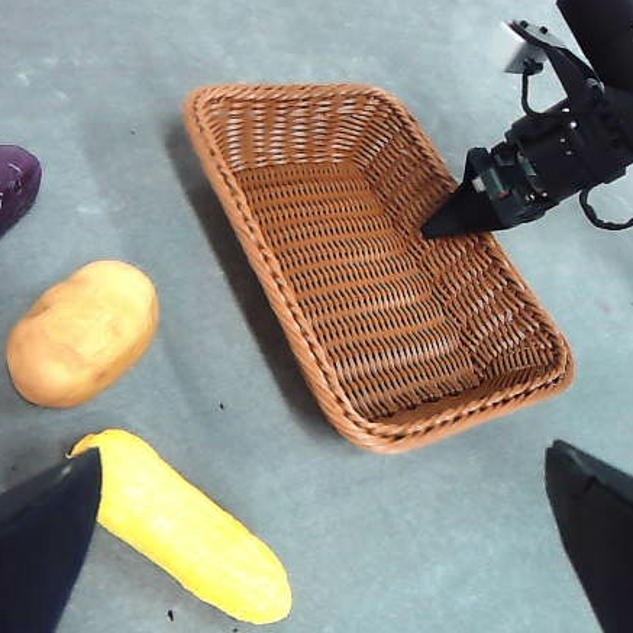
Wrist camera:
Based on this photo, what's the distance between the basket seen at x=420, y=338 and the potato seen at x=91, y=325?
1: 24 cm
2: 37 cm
1
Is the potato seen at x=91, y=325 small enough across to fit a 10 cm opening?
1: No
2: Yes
2
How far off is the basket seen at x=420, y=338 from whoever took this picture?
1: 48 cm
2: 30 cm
1
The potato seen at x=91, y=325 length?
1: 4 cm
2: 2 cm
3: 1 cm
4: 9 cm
4
